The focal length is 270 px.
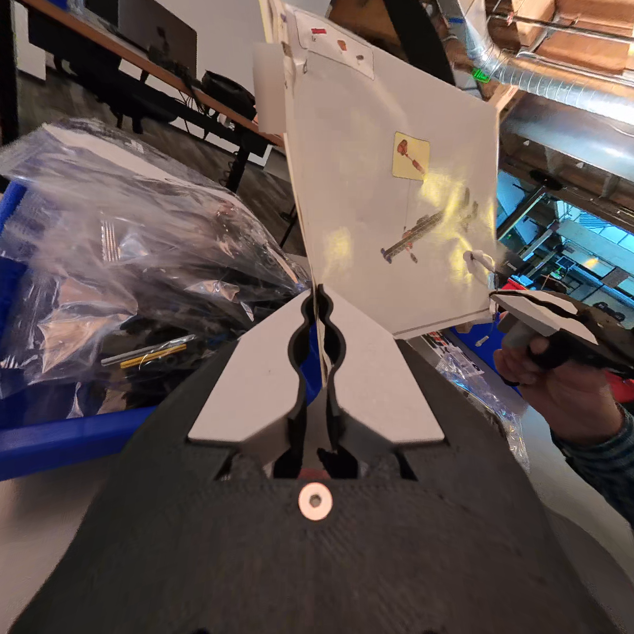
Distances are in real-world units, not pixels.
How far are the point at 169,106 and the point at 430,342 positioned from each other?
147.6 centimetres

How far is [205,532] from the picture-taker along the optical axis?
1.78 inches

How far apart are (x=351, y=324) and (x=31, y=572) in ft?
0.665

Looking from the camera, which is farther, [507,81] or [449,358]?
[507,81]

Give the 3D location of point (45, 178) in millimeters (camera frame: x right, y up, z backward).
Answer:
(-151, 77, -148)

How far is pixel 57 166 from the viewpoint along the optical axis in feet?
0.506

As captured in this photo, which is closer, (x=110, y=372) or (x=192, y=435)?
(x=192, y=435)

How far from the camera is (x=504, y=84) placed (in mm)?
3680

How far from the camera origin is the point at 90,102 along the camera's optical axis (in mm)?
2709

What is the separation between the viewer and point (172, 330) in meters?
0.184

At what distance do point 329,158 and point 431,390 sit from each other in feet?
0.423

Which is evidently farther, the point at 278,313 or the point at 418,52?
the point at 418,52

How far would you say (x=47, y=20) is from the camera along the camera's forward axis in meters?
0.858

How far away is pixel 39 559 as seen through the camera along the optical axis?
0.138m

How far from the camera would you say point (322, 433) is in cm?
28.6

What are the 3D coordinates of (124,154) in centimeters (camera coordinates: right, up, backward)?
(-14.8, 12.6, -20.5)

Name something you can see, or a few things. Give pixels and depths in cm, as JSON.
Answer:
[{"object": "blue bin", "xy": [68, 442], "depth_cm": 13.7}]

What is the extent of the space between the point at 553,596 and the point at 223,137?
1734 millimetres
